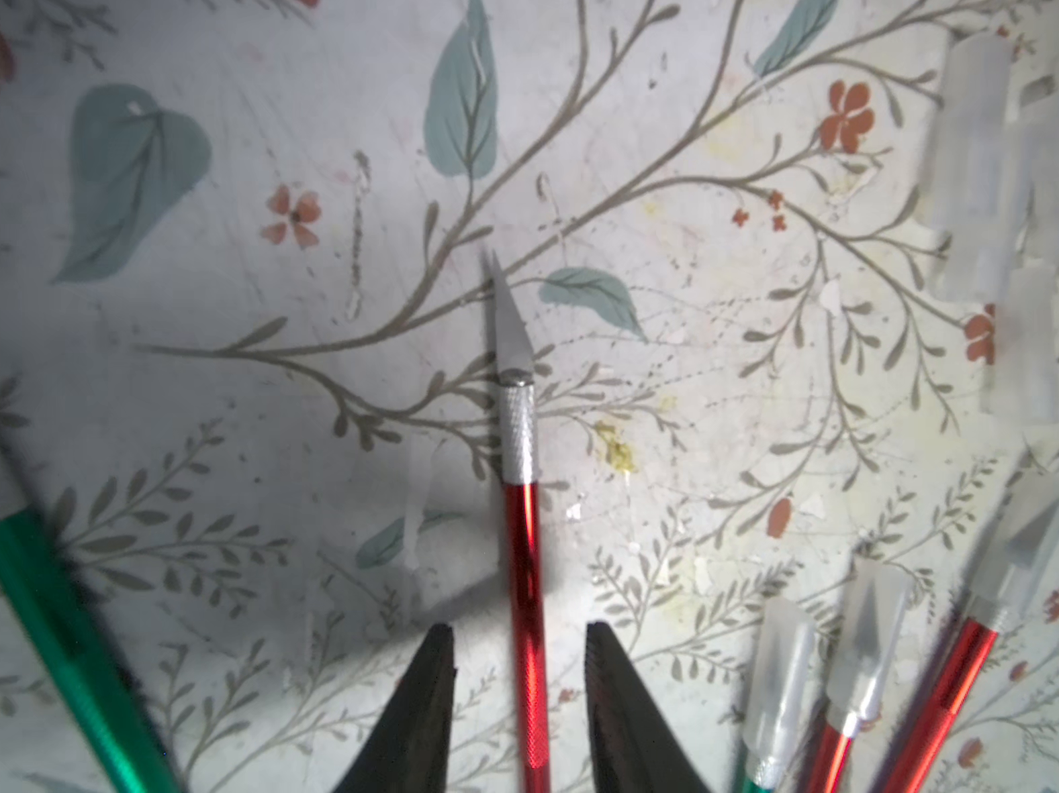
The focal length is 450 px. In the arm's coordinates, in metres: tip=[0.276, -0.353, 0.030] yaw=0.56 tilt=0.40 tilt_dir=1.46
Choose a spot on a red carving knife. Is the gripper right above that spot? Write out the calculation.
Red carving knife: pixel (514, 352)
Where the gripper would land: (505, 617)
Error right in the picture ≈ 0.003 m
Error up in the picture ≈ 0.057 m
Picture right, in the arm's axes = (cos(yaw), sin(yaw)) = (cos(0.56), sin(0.56)) = (0.847, 0.531)
Picture up, in the arm's axes = (-sin(yaw), cos(yaw)) = (-0.531, 0.847)
Move = error right × picture right + error up × picture up = 0.003 × (0.847, 0.531) + 0.057 × (-0.531, 0.847) = (-0.028, 0.050) m
Goal = tip + move = (0.276, -0.353) + (-0.028, 0.050) = (0.248, -0.303) m
Length of the move = √((-0.028)² + 0.050²) = 0.057 m
Lined up (within 0.02 m)? 0.057 ≥ 0.02, so no
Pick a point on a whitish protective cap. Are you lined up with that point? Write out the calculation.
Whitish protective cap: pixel (769, 735)
Where the gripper would land: (505, 617)
Error right in the picture ≈ 0.073 m
Error up in the picture ≈ -0.042 m
Picture right, in the arm's axes = (cos(yaw), sin(yaw)) = (cos(0.56), sin(0.56)) = (0.847, 0.531)
Picture up, in the arm's axes = (-sin(yaw), cos(yaw)) = (-0.531, 0.847)
Move = error right × picture right + error up × picture up = 0.073 × (0.847, 0.531) + (-0.042) × (-0.531, 0.847) = (0.084, 0.003) m
Goal = tip + move = (0.276, -0.353) + (0.084, 0.003) = (0.360, -0.350) m
Length of the move = √(0.084² + 0.003²) = 0.084 m
Lined up (within 0.02 m)? 0.084 ≥ 0.02, so no
